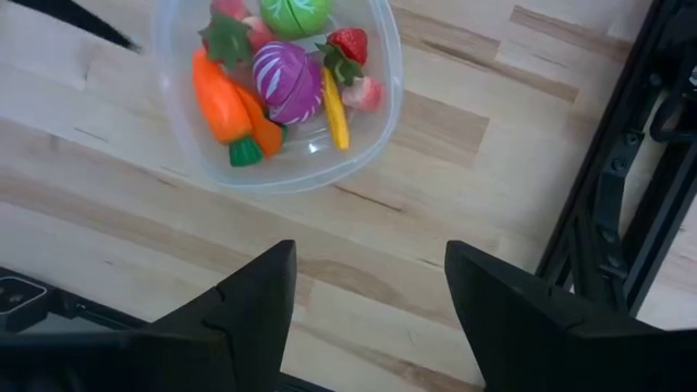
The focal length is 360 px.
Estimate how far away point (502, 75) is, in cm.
28.1
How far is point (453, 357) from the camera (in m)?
0.316
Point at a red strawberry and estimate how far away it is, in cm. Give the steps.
Location: (350, 38)
Endpoints: (338, 30), (367, 52)
Apparent span = √((367 − 338)² + (52 − 30)²) = 36 px
Actual span ≈ 2.7 cm
Depth = focal length × actual span / apparent span = 360 × 2.7 / 36 = 27.0 cm
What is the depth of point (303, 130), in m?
0.296
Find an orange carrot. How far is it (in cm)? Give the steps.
Location: (223, 109)
Endpoints: (194, 55), (238, 138)
Apparent span = √((238 − 194)² + (138 − 55)²) = 94 px
Actual span ≈ 6.8 cm
Depth = focal length × actual span / apparent span = 360 × 6.8 / 94 = 26.0 cm
